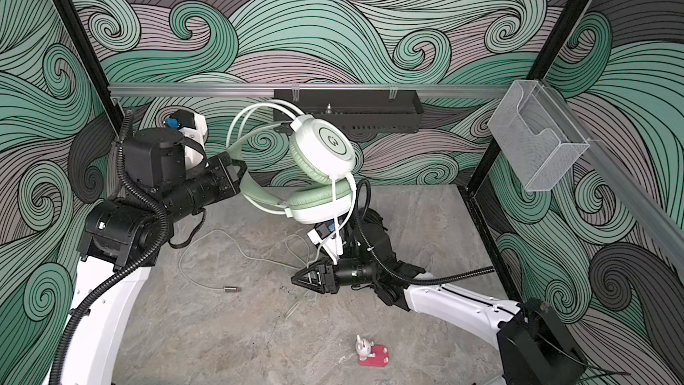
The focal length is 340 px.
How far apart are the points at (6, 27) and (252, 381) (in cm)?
91.1
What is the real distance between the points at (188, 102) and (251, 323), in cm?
67.8
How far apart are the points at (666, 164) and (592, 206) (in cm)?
17.3
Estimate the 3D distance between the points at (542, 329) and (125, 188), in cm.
60.3
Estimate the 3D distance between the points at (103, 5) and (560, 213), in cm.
126.5
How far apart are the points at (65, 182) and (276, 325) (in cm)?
64.1
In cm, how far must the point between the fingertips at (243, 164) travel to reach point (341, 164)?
20.9
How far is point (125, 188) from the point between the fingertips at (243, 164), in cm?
22.9
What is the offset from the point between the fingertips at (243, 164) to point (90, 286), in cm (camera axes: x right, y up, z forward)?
-13.1, -17.0, -23.4
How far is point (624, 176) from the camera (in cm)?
69.0
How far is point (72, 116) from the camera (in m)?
0.861
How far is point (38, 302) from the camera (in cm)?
74.8
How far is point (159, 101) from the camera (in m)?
1.028
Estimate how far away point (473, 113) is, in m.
1.069
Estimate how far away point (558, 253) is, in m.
0.893
